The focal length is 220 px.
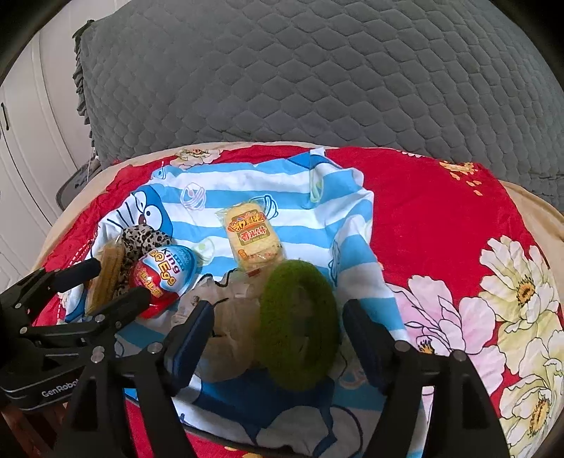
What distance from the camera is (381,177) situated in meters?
0.259

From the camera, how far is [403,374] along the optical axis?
57 mm

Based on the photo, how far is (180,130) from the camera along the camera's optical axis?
0.428 metres

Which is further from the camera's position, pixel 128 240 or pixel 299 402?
pixel 128 240

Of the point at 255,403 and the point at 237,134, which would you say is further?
the point at 237,134

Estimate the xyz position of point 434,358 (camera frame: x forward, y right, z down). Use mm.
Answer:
(65, 65, 47)

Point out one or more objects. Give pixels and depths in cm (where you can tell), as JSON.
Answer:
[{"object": "crumpled beige bag", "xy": [229, 317], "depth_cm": 12.6}, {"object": "egg", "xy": [162, 278], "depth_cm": 15.9}, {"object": "green fuzzy scrunchie", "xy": [300, 324]}, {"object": "blue-striped cartoon cloth", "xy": [289, 197], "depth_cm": 22.4}, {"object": "grey quilted cushion", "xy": [317, 77], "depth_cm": 31.0}, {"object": "red flowered blanket", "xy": [434, 225], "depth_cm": 19.5}]

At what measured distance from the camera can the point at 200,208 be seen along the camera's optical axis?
24.3cm

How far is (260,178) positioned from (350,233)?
11.9 cm

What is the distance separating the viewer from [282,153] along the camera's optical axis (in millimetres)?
334

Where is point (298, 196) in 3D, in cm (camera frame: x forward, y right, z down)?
(22.1, 1.9, -5.2)

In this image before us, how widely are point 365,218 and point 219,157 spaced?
1.011 ft

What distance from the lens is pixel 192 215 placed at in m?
0.243

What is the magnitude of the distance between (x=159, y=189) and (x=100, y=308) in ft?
0.645

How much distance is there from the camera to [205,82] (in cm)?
34.5

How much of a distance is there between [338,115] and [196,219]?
0.326 metres

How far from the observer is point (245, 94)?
0.357 meters

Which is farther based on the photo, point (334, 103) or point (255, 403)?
point (334, 103)
